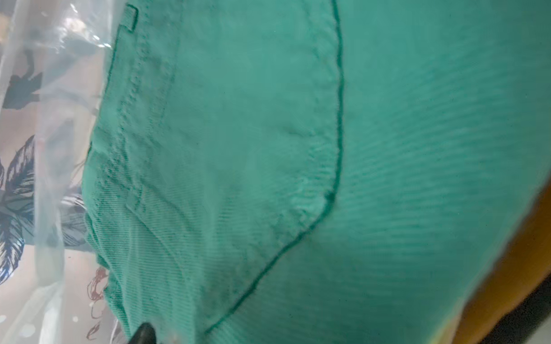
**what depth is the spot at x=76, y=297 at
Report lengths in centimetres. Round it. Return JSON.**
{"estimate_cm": 57}

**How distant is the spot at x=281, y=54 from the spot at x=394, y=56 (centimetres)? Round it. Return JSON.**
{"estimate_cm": 3}

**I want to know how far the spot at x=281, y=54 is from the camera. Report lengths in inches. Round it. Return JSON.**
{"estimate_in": 4}

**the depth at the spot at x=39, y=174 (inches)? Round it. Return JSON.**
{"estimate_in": 21}

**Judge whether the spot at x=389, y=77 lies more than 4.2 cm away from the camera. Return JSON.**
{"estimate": true}

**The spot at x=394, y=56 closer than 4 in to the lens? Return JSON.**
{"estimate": true}

